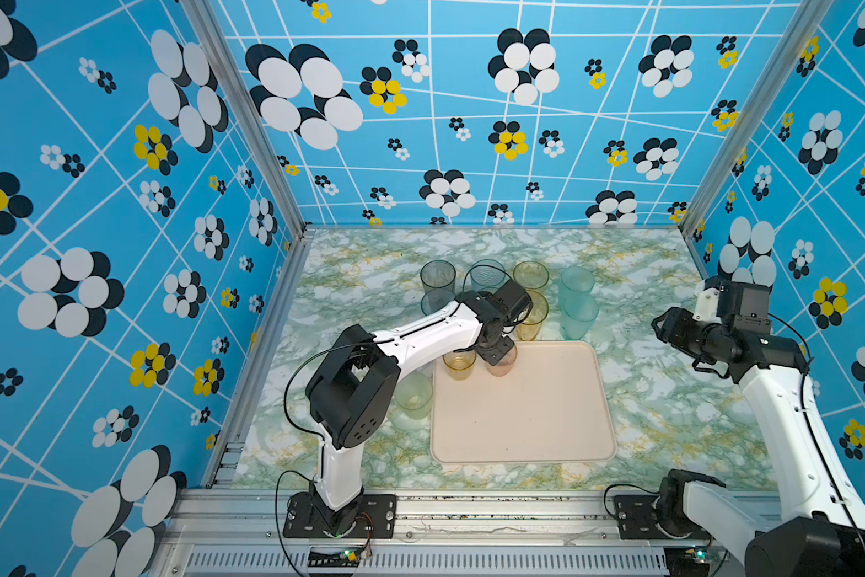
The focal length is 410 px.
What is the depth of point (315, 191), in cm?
117.5
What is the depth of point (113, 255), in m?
0.619
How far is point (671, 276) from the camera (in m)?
1.110
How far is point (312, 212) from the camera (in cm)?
123.1
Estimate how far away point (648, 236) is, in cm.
120.7
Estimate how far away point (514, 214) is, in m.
1.244
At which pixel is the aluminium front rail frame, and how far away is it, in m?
(439, 533), 0.739 m
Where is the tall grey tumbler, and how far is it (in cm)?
(444, 274), 96.5 cm
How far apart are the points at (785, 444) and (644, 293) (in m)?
0.651
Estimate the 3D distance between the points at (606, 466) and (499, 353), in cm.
31.1
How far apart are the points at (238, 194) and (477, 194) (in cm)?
61.8
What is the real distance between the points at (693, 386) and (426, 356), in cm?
68.1
